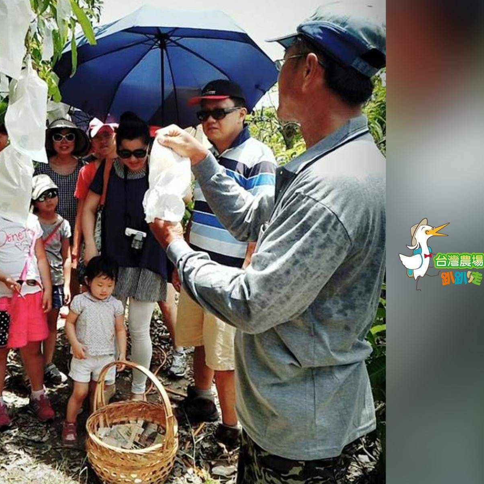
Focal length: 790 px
The man in striped polo shirt at 222,250: how long? Use metres. Round it. Answer: In the real world, the longest dimension of the man in striped polo shirt at 222,250 is about 1.7 m.
The blue umbrella at 163,65: how long? Use metres. Round it. Answer: In the real world, the longest dimension of the blue umbrella at 163,65 is about 1.0 m.
Quick one: depth of the red baseball cap at 219,91? Use metres. Round it. Answer: From the lens, the red baseball cap at 219,91 is about 3.7 m away.
Q: distance between the blue umbrella at 163,65 and the red baseball cap at 219,91? Use metres. Round it. Answer: From the blue umbrella at 163,65 to the red baseball cap at 219,91 it is 0.3 m.
Tell me the distance from the viewpoint to the blue umbrella at 163,65. Use metres. Round it. Answer: Relative to the camera, the blue umbrella at 163,65 sits at a depth of 3.7 m.
